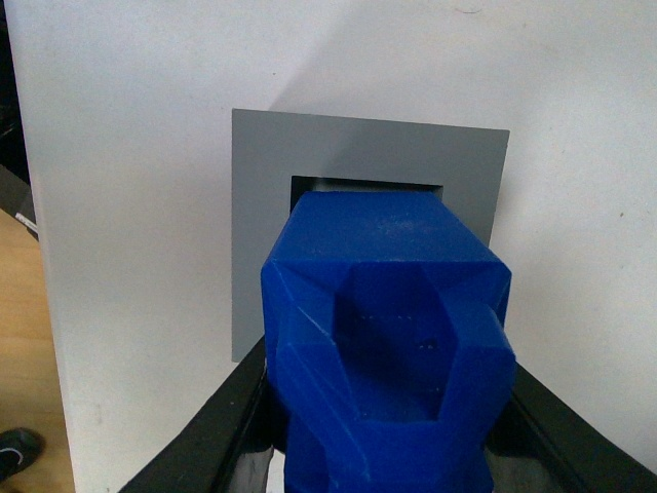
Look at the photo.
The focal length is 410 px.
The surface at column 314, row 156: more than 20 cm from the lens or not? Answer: no
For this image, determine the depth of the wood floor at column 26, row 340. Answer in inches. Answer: 35.9 in
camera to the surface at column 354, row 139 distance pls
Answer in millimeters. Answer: 129 mm
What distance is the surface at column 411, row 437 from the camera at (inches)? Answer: 2.4 in
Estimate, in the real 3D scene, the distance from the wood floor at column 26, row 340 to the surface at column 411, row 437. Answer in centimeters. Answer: 111.2 cm
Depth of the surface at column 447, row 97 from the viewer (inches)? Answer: 7.9 in
